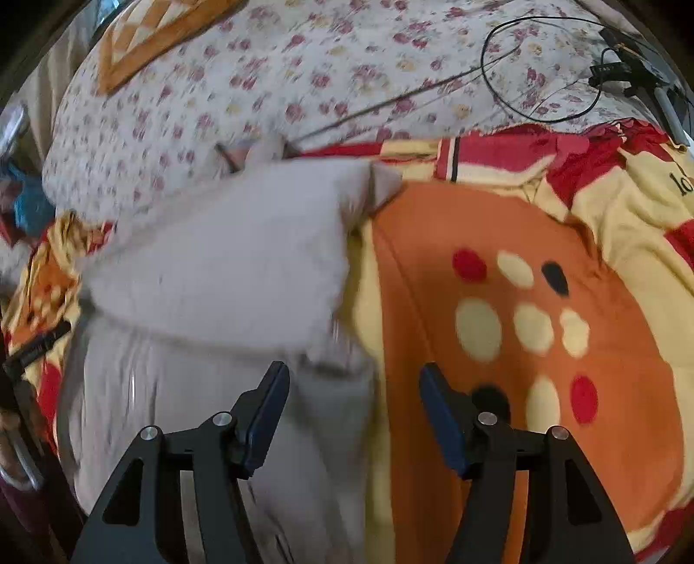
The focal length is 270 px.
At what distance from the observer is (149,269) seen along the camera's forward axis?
211 millimetres

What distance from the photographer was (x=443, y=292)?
0.568 feet

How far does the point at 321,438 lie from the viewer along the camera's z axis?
127 mm

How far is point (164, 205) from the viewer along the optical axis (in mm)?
265

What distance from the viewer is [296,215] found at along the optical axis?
0.179 m

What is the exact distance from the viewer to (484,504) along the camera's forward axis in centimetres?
4.2

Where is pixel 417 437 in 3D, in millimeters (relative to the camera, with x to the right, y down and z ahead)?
(35, 75, 126)

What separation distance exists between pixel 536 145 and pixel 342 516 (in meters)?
0.383

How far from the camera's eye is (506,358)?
13.8cm

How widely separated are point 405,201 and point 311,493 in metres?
0.246

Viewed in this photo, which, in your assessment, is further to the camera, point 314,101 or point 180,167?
point 180,167

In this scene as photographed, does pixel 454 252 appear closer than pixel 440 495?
No

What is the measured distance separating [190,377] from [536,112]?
512 mm

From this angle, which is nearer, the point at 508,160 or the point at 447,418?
the point at 447,418

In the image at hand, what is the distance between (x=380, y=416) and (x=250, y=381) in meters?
0.080

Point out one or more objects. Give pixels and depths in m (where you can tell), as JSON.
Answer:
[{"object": "black cable", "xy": [494, 92]}, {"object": "blanket", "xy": [541, 303], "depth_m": 0.155}]

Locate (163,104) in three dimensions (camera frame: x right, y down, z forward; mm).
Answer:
(-351, -359, 304)

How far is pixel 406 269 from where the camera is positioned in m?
0.189
